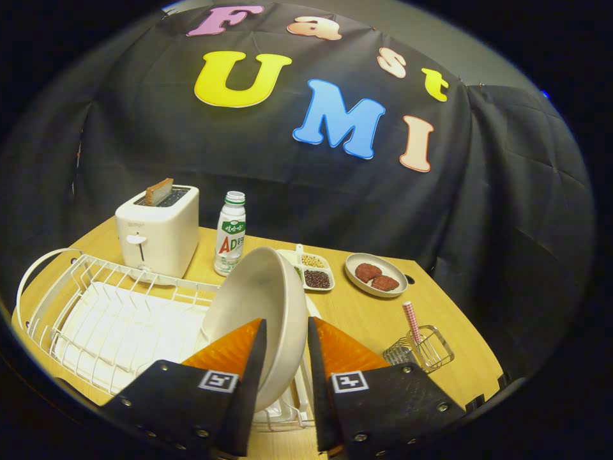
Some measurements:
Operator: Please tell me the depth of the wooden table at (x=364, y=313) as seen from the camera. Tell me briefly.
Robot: 41.8 centimetres from the camera.
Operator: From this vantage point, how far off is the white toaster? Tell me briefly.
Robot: 26.4 centimetres.
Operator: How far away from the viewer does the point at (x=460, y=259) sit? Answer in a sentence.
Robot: It's about 81.4 centimetres away.
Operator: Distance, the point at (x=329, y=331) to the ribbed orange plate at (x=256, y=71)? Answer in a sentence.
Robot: This photo doesn't show any ribbed orange plate.
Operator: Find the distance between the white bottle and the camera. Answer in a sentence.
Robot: The white bottle sits about 36.7 centimetres away.
